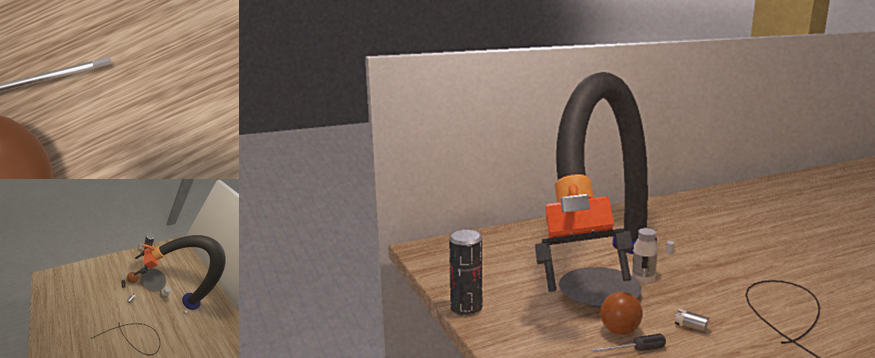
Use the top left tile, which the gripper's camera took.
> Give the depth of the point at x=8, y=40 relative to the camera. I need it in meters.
0.228 m
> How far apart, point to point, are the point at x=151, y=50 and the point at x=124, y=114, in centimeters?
4.1 cm
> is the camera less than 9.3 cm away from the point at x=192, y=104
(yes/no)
no
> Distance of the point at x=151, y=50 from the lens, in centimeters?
21.7 cm
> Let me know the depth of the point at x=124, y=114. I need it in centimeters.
20.5 cm
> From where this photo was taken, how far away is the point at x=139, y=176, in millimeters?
194 mm
